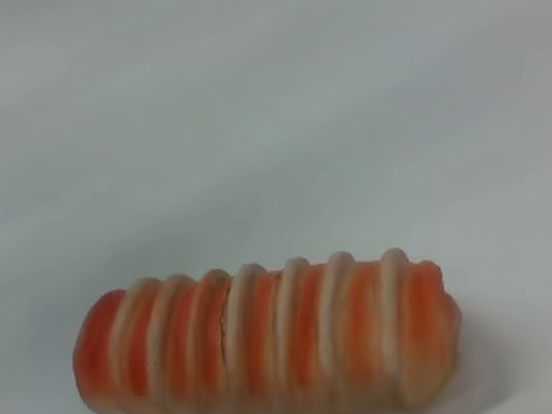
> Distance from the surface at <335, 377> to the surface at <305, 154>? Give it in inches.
~6.8 in
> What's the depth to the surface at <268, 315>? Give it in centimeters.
~37.1 cm
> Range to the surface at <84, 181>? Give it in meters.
~0.556 m
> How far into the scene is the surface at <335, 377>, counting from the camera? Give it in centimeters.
~35.9 cm
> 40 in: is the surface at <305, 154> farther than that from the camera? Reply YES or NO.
NO
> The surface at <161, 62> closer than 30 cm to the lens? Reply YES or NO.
NO
